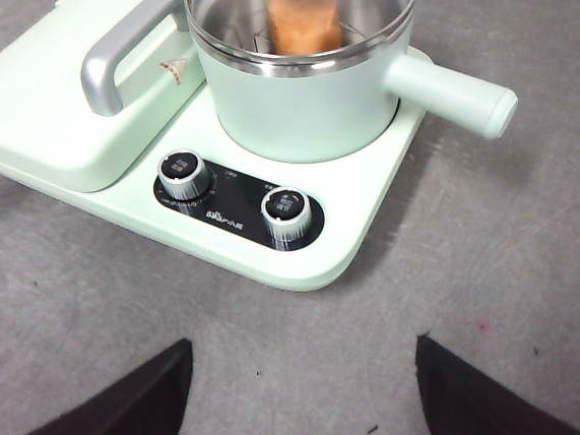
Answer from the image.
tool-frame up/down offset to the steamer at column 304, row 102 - 5 centimeters up.
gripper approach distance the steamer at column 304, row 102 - 21 centimeters.
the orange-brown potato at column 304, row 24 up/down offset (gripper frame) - 10 centimeters up.
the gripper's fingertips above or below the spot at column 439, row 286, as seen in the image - Below.
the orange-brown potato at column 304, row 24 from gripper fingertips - 26 centimeters.
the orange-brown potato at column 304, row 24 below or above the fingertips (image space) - Above.
